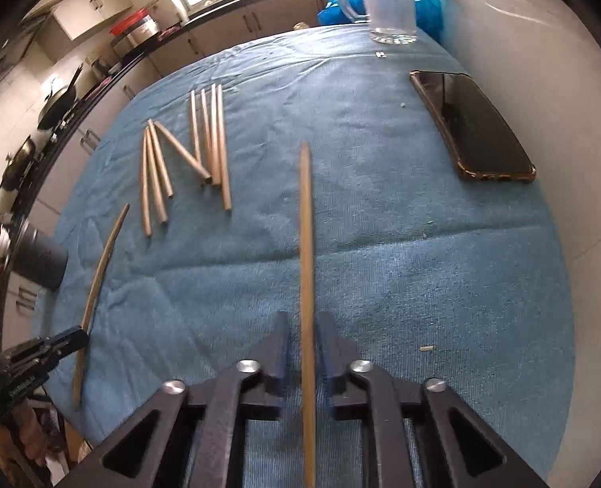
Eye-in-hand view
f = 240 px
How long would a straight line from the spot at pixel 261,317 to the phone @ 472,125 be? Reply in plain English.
A straight line from the spot at pixel 261,317 to the phone @ 472,125 would be 23.0 centimetres long.

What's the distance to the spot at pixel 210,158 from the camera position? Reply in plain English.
As far as I can tell, the spot at pixel 210,158 is 21.4 centimetres from the camera.

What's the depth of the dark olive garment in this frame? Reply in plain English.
I can't find the dark olive garment in this picture.

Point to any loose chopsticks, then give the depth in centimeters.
210,141, 22.8 centimetres

